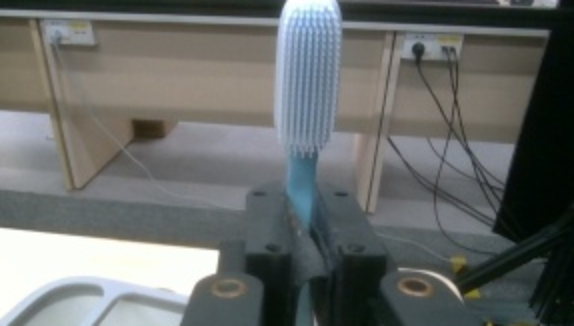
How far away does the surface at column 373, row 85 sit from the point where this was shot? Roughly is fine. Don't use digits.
one hundred fifty-two centimetres

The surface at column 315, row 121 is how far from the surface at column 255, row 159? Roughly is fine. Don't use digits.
two hundred two centimetres

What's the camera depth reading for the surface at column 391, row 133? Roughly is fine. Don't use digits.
one hundred fifty-eight centimetres

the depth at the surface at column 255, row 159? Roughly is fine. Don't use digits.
two hundred eleven centimetres

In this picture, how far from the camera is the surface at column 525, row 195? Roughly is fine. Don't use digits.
one hundred twenty-nine centimetres

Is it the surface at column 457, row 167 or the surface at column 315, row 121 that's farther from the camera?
the surface at column 457, row 167

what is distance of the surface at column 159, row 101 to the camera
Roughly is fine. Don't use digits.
one hundred sixty centimetres

